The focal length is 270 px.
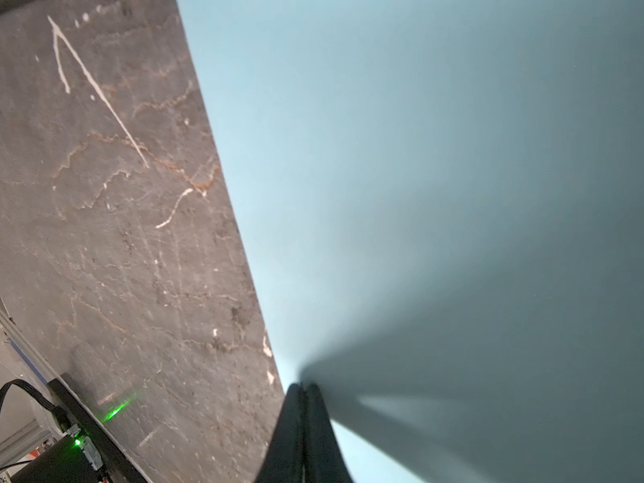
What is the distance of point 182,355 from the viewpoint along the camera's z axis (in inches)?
5.30

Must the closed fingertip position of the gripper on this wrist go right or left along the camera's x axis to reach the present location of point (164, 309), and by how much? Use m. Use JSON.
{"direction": "left", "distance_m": 0.070}

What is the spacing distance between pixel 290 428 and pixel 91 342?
22.2cm

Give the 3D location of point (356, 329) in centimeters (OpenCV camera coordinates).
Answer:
(0.9, 2.3, 7.6)

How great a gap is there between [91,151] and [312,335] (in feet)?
0.406

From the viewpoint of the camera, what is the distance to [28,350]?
36.4 cm

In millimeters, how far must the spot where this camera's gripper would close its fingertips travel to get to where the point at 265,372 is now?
19

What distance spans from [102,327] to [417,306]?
0.216m

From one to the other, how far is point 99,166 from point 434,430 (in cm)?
15.9

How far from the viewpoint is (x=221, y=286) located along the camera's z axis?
101 mm

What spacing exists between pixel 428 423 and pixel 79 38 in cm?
16.8

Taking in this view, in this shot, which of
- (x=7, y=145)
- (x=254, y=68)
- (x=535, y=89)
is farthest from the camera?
(x=7, y=145)

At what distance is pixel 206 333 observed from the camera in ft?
0.383

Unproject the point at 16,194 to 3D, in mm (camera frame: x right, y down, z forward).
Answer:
(-224, -33, 184)

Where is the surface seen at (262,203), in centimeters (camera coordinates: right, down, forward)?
(-1.8, -1.0, 7.8)

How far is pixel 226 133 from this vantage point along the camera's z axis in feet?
0.252

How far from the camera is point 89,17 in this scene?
90 millimetres

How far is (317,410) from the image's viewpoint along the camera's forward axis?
7.7 centimetres

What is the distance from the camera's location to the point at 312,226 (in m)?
0.072

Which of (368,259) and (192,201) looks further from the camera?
(192,201)

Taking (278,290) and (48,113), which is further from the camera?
(48,113)

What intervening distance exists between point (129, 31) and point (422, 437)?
14.5cm

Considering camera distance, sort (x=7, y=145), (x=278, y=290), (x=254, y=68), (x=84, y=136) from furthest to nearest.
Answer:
(x=7, y=145)
(x=84, y=136)
(x=278, y=290)
(x=254, y=68)

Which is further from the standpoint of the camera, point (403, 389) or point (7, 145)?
point (7, 145)

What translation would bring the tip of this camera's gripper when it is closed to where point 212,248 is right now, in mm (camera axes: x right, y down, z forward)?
(-33, -48, 3)

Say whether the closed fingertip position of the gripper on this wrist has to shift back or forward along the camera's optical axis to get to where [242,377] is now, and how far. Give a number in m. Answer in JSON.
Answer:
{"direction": "forward", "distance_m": 0.020}

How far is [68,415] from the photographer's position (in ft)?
0.999
